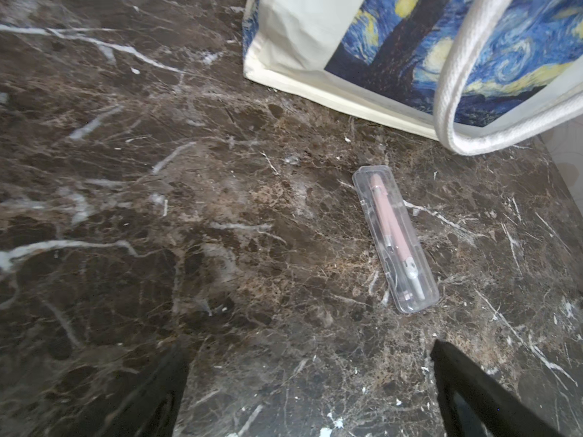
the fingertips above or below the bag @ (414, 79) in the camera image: below
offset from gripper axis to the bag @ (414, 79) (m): right 0.096, then up 0.093
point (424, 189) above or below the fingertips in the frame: above
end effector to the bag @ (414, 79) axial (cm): 18.8
